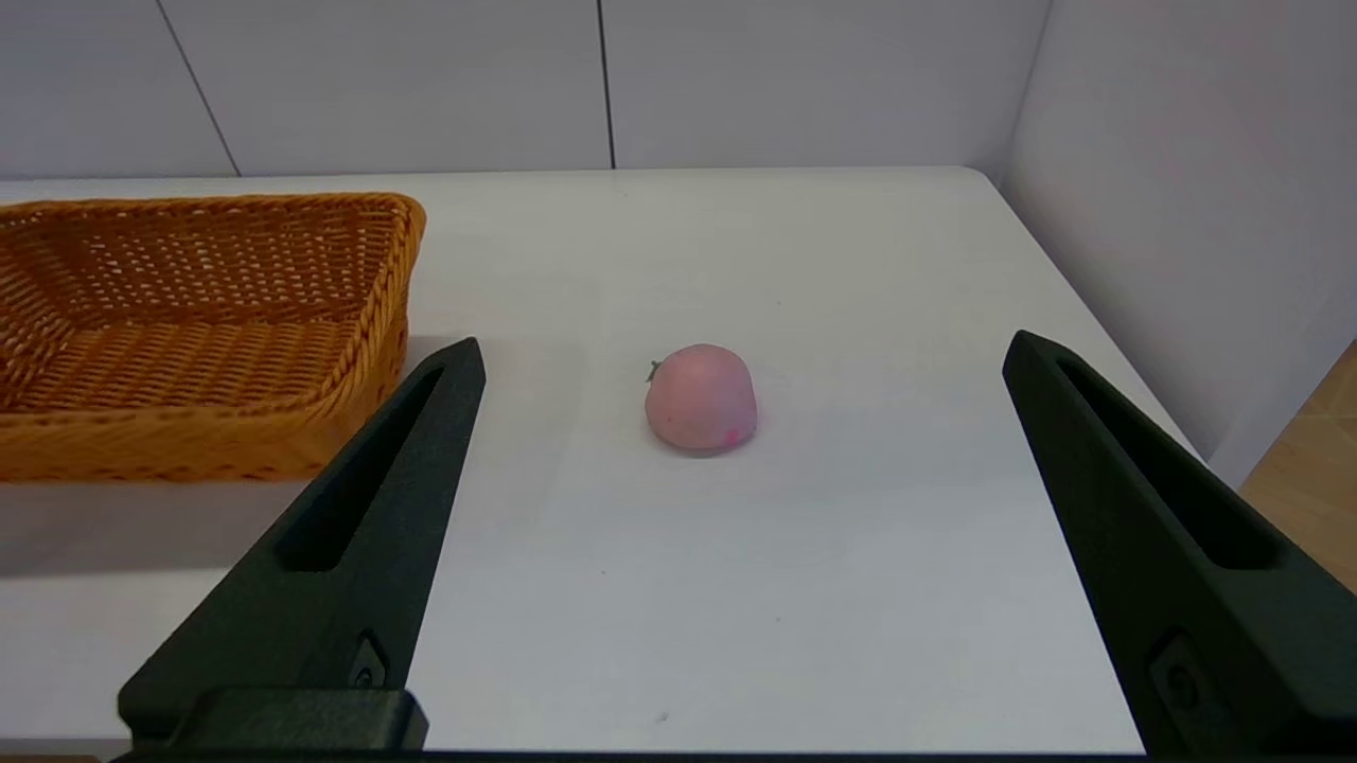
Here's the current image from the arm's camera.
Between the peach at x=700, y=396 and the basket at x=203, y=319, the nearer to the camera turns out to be the peach.
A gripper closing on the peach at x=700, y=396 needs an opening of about 2.3 inches.
